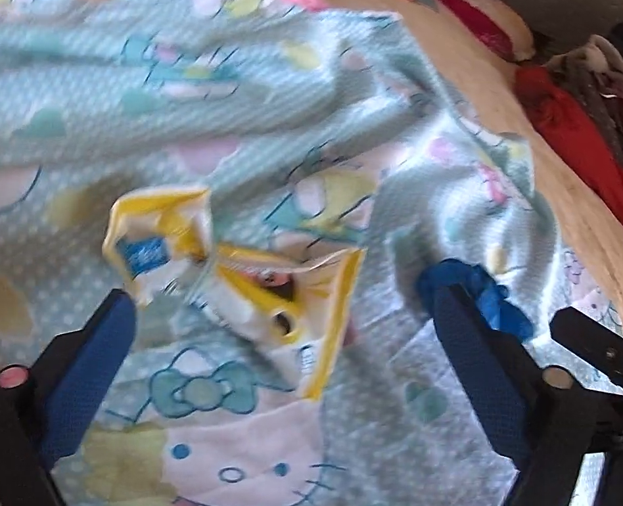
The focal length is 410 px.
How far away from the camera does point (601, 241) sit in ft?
1.743

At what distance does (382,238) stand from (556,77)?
2.549 ft

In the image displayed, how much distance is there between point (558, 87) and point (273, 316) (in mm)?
845

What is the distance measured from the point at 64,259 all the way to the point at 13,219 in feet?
0.093

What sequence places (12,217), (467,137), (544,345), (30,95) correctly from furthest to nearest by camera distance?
1. (467,137)
2. (544,345)
3. (30,95)
4. (12,217)

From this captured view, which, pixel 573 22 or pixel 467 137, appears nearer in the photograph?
pixel 467 137

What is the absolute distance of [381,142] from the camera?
25.6 cm

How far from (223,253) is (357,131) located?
5.75 inches

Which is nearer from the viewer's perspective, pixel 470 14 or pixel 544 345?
pixel 544 345

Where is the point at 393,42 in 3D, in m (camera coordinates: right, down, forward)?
(0.092, -0.221, 0.385)

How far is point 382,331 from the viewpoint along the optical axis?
8.18 inches

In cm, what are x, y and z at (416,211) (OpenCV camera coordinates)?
(6.9, -2.6, 25.9)

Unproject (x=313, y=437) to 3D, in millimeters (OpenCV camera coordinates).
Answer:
(2, 79, 160)

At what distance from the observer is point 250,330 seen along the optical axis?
150mm

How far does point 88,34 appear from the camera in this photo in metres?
0.176

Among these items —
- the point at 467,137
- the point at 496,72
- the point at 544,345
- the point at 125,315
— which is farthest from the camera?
the point at 496,72

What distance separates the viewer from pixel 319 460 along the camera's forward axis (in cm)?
15.6

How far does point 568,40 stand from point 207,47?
1415mm

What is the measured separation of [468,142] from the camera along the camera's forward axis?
36.9cm

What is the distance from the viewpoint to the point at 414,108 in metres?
0.316

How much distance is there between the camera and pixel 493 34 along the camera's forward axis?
97.1 cm

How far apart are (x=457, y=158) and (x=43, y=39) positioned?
330mm
